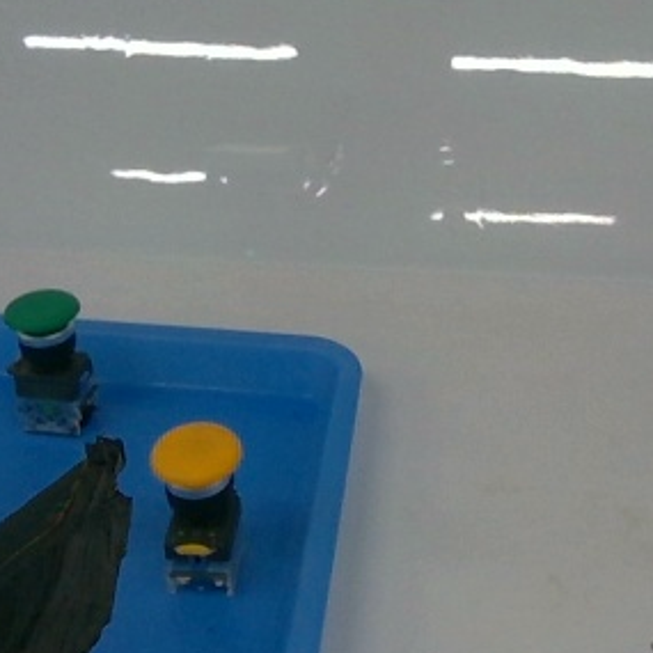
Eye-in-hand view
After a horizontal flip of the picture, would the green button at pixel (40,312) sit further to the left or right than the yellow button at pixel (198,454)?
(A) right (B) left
A
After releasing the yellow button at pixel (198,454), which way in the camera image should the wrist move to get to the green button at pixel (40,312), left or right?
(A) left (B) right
A
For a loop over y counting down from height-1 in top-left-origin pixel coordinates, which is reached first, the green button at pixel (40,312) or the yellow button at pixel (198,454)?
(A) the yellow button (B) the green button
A
